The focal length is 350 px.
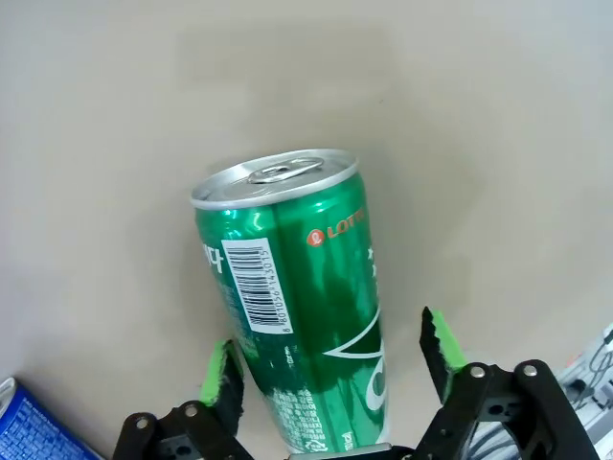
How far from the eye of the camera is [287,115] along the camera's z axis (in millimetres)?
122

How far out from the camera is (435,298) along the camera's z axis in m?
0.16

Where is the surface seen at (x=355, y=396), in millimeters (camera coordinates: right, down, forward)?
(17, 56, 111)

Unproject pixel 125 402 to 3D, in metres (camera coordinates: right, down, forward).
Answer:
(-0.102, 0.095, 0.162)

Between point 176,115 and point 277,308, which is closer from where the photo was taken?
point 277,308

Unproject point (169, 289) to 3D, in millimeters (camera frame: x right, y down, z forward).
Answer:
(-59, 23, 140)

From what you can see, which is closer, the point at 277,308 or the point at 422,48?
the point at 277,308

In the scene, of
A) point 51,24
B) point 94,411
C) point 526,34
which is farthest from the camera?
point 94,411

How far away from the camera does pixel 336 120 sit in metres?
0.12

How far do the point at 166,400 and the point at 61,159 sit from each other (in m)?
0.13

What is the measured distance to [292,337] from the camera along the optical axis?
98mm

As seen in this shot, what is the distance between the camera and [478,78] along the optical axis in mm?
125

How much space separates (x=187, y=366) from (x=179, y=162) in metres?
0.10

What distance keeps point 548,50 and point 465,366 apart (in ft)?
0.49

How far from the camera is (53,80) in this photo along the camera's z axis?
10.0 cm

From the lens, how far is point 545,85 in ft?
0.42

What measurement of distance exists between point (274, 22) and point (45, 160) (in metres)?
0.11

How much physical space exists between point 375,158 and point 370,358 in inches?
2.96

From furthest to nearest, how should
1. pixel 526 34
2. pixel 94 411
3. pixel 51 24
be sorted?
pixel 94 411
pixel 526 34
pixel 51 24

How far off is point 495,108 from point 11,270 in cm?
23.9

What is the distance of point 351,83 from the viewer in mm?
120

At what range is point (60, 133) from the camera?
0.11 m
